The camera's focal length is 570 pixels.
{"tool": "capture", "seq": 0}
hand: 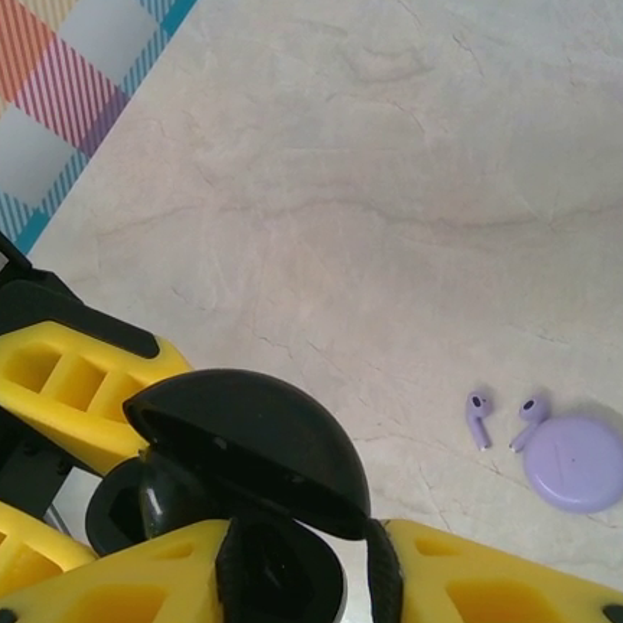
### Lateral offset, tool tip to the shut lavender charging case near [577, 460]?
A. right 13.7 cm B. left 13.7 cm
A

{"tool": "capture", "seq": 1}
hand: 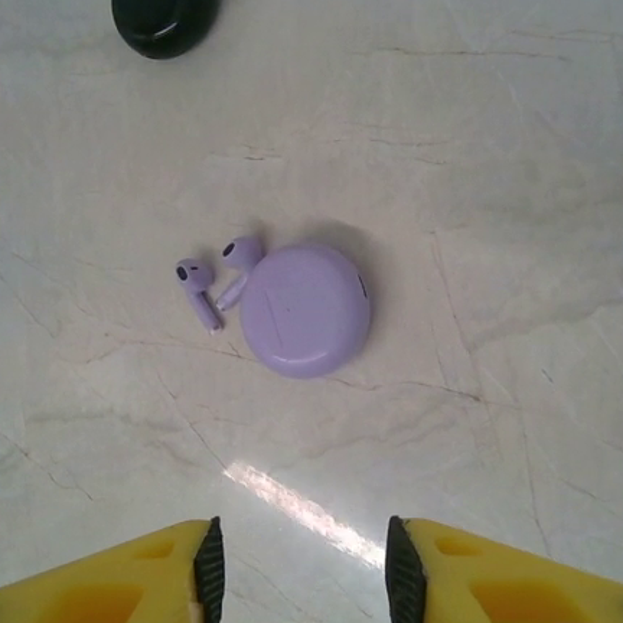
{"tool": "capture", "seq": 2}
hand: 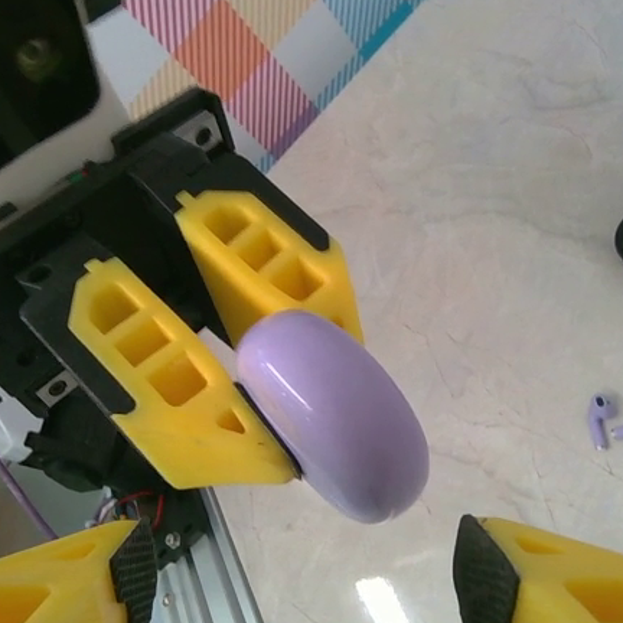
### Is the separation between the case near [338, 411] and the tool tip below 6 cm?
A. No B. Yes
B

